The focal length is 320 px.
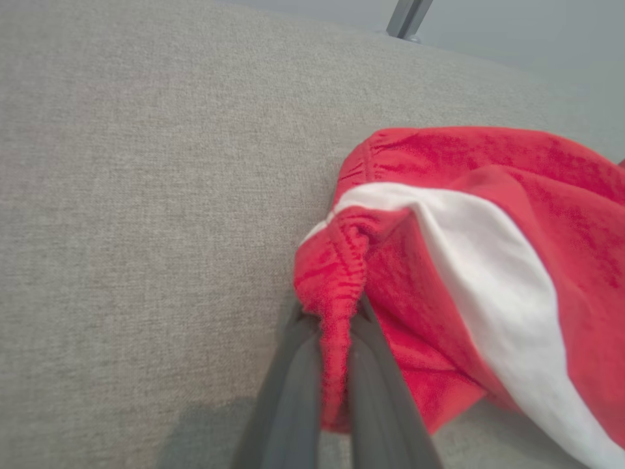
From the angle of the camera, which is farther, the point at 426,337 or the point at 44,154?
the point at 44,154

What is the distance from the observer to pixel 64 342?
10.6 centimetres

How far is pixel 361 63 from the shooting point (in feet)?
0.834

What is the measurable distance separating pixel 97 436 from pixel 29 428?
0.75 inches

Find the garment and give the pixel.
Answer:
(542, 260)

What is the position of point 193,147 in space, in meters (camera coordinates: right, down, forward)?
(-0.057, -0.042, 0.160)

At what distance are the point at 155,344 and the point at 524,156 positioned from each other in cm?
17.4

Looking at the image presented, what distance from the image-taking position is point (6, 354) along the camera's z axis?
0.331ft

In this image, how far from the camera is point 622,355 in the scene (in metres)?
0.114

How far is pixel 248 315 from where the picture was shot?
125 millimetres

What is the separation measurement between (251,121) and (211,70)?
47mm

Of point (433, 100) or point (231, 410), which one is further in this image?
point (433, 100)

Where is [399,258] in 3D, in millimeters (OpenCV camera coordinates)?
(27, 7, 97)

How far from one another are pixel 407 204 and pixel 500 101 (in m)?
0.282

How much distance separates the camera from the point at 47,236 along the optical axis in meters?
0.122

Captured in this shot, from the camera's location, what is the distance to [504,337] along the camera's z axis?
0.278ft

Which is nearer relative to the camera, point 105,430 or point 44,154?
point 105,430

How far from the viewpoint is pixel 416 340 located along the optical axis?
0.101 meters
